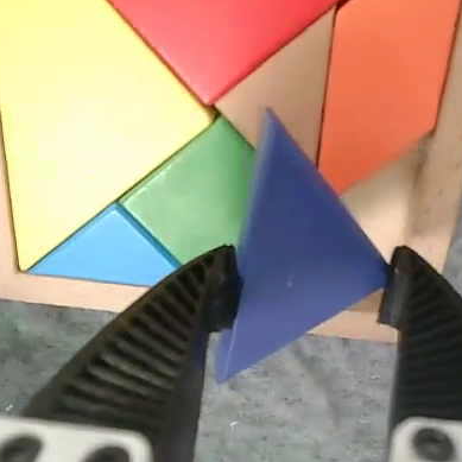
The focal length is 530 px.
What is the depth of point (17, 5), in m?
0.12
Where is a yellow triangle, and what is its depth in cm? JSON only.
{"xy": [93, 111], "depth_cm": 12.4}
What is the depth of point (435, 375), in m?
0.09
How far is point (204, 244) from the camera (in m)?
0.14
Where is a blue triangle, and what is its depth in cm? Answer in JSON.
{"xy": [310, 263], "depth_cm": 11.3}
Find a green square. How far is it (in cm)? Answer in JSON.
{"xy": [191, 200], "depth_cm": 13.2}
